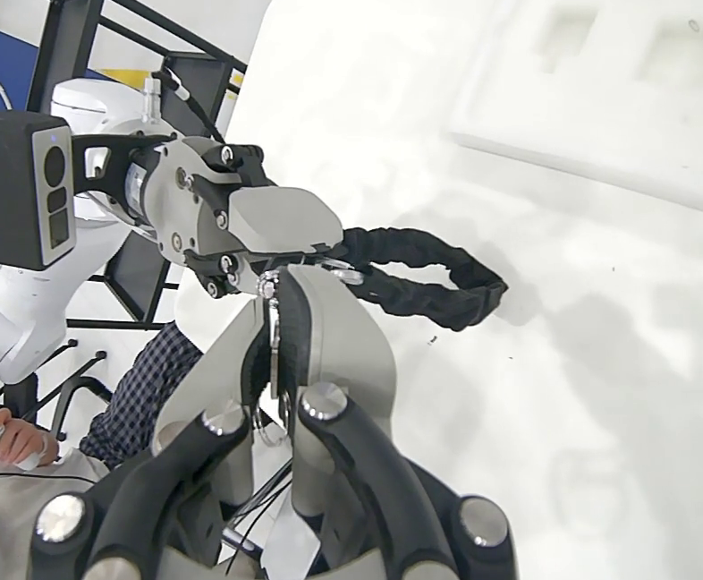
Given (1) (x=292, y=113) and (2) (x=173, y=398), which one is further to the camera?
(1) (x=292, y=113)

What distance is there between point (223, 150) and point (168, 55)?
130.7 centimetres

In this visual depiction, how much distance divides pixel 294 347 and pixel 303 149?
538 millimetres

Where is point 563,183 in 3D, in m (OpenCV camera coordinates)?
(0.190, -0.096, 0.407)

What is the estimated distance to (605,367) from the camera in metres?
0.377

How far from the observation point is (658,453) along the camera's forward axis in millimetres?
349

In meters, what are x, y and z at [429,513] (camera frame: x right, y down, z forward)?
(0.012, 0.036, 0.069)

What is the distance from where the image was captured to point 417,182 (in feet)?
1.620

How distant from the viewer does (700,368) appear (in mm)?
341

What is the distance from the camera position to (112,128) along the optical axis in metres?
0.266

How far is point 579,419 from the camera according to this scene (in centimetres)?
38.4

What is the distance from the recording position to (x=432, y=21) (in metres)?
0.497

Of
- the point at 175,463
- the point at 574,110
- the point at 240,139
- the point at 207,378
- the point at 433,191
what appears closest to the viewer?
the point at 175,463

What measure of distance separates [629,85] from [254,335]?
387 millimetres

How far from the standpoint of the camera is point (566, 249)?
0.402 meters

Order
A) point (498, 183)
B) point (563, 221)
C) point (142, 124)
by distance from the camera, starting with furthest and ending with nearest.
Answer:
point (498, 183) > point (563, 221) > point (142, 124)

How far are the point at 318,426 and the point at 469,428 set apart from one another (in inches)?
15.32

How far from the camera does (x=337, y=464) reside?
8.0 centimetres

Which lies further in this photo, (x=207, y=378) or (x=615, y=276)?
(x=615, y=276)

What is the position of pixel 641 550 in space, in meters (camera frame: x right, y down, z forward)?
(0.230, 0.205, 0.348)

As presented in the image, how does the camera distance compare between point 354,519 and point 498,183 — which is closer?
point 354,519

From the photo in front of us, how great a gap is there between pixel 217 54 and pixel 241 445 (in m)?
1.178

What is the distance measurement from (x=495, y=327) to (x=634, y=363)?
0.114 metres
